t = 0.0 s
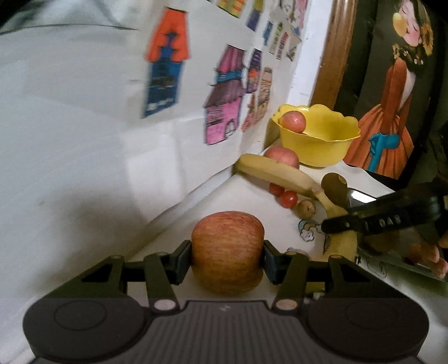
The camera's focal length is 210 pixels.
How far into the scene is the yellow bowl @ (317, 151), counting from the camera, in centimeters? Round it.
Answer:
40 cm.
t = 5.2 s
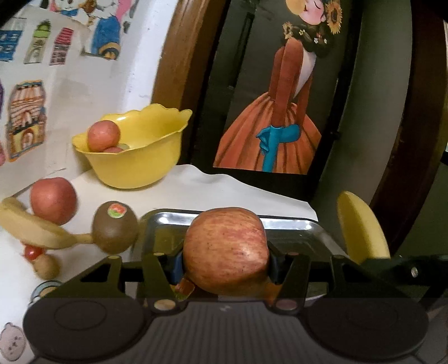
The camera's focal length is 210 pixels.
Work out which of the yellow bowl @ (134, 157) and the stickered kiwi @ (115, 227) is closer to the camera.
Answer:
The stickered kiwi.
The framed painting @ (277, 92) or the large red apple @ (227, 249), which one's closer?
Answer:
The large red apple.
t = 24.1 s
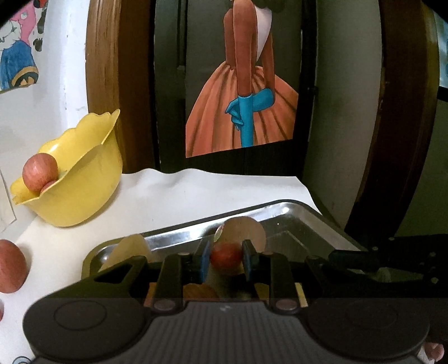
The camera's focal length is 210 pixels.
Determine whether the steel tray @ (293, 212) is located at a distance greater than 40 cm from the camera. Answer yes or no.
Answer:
No.
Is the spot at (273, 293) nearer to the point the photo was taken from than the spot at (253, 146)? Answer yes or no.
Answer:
Yes.
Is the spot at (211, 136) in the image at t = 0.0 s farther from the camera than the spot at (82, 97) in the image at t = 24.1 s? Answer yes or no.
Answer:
No.
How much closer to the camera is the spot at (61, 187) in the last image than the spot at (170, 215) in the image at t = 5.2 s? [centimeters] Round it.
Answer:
11 cm.
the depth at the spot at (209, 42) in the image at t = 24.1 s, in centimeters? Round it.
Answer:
56 cm.
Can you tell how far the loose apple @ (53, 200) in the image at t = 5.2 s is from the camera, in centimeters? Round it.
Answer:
19 cm.
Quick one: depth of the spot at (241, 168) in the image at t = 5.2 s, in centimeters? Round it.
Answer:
89 cm.
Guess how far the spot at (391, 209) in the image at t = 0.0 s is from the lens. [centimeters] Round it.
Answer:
14 cm.
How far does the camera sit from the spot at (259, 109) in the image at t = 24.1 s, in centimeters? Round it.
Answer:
81 cm.
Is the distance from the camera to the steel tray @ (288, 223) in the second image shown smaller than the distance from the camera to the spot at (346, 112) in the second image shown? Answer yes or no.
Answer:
Yes.
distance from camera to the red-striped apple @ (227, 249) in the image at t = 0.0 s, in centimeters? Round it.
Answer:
12 cm.
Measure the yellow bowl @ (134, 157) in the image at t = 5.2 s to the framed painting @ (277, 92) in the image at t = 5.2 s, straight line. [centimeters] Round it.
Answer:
72 cm.
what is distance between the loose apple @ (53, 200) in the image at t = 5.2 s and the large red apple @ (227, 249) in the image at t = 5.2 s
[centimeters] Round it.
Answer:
23 cm.
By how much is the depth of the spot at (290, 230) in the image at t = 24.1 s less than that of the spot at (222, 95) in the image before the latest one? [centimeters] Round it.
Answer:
42 cm.
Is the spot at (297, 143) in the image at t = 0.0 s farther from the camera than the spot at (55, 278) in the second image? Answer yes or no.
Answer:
Yes.
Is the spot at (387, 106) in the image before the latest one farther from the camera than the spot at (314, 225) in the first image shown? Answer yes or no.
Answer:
Yes.
